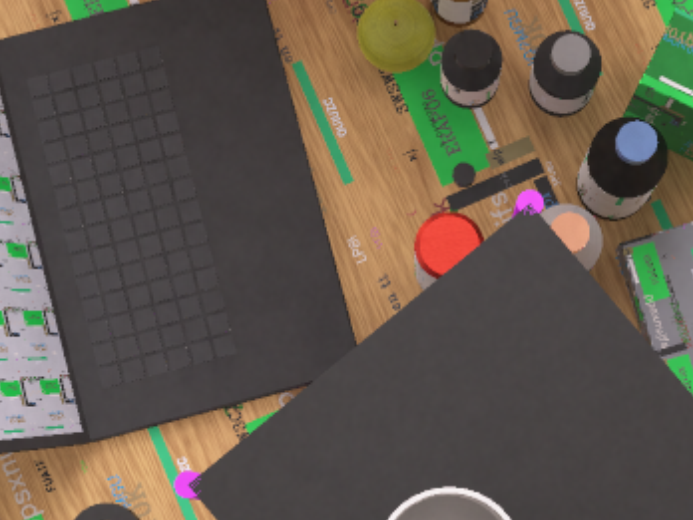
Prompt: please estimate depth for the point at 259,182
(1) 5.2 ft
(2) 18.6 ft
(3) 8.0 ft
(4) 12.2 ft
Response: (1)

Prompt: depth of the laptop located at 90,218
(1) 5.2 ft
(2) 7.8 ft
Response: (1)

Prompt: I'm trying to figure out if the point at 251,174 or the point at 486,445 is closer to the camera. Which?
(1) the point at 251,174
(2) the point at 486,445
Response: (2)

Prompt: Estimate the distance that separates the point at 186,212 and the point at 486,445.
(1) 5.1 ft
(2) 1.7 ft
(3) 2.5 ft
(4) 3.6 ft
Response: (2)

